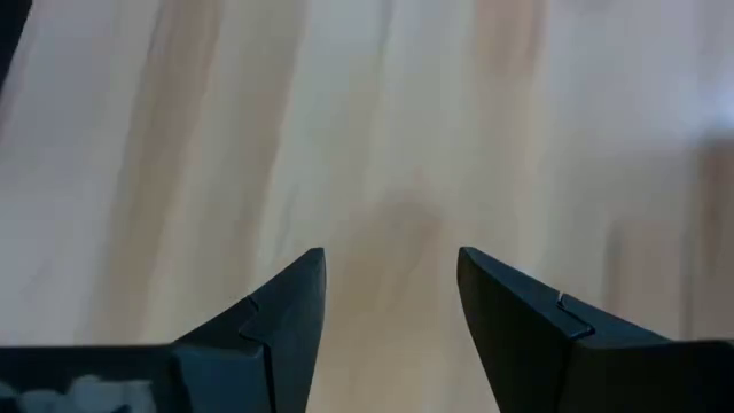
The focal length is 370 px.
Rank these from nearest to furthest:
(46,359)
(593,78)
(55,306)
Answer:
1. (46,359)
2. (55,306)
3. (593,78)

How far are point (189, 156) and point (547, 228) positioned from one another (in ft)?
0.60

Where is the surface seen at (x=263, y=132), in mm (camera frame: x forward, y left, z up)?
(189, 51, 37)

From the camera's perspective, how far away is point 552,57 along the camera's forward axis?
0.21 m

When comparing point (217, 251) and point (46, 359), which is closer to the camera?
point (46, 359)

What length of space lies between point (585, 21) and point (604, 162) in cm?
8.3

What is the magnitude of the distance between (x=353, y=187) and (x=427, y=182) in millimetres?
37

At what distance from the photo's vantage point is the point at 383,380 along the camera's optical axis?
17.4 cm

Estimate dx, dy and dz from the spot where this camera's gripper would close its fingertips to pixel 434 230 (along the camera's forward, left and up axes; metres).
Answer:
(0.078, -0.024, 0.007)

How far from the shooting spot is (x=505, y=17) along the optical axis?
0.21 metres

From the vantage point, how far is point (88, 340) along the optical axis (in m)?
0.17

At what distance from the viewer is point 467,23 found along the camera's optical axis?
205 mm

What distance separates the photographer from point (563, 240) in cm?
19.0

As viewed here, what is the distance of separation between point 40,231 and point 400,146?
6.97 inches

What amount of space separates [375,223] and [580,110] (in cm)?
12.8

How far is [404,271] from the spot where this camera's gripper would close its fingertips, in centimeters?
7.5

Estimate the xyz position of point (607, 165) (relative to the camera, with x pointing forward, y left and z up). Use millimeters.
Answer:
(198, -129, 22)

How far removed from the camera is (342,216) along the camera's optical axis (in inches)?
7.27

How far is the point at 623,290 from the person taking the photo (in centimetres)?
18.8

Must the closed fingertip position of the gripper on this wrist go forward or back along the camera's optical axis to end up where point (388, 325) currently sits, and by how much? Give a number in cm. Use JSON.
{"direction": "forward", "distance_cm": 6.9}

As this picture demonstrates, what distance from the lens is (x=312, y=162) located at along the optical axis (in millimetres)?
188

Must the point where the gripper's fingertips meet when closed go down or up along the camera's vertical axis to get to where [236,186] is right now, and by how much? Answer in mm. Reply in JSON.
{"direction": "up", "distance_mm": 28}

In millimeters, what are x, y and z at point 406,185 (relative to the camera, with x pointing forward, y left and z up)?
(189, -21, 11)

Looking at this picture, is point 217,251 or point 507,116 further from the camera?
point 507,116

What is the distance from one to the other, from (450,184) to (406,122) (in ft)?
0.13

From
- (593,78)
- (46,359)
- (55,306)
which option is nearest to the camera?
(46,359)
